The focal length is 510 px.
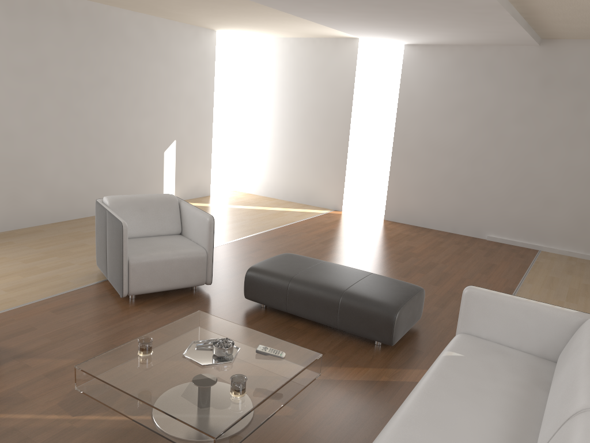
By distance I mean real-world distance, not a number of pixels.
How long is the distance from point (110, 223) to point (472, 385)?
116 inches

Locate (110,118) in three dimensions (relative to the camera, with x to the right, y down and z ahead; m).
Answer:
(-2.36, -1.32, 6.54)

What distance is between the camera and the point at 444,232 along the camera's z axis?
23.5ft

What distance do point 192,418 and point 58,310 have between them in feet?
6.87

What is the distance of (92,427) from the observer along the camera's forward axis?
99.6 inches

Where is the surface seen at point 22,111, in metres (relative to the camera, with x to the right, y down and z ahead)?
(-2.96, -1.20, 5.56)

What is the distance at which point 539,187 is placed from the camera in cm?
650

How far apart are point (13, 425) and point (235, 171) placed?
6803mm

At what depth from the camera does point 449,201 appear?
7131 mm

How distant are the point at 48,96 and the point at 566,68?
19.9ft

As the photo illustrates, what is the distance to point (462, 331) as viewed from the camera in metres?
3.05

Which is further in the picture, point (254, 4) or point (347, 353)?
point (254, 4)

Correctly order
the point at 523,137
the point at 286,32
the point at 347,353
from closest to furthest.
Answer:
the point at 347,353, the point at 523,137, the point at 286,32

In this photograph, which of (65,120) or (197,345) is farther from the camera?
(65,120)

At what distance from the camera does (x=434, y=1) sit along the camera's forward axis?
13.7ft

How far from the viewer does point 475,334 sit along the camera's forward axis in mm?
3015

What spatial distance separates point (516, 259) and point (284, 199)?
12.6ft

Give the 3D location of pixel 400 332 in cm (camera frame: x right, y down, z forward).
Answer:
(74, 78, 357)

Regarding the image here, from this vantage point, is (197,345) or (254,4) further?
(254,4)

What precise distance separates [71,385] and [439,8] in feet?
13.3

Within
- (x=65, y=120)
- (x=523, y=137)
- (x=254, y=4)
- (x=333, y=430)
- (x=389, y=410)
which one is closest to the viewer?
(x=333, y=430)

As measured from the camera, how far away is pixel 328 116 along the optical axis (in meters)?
7.91

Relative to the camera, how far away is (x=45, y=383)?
2861 millimetres
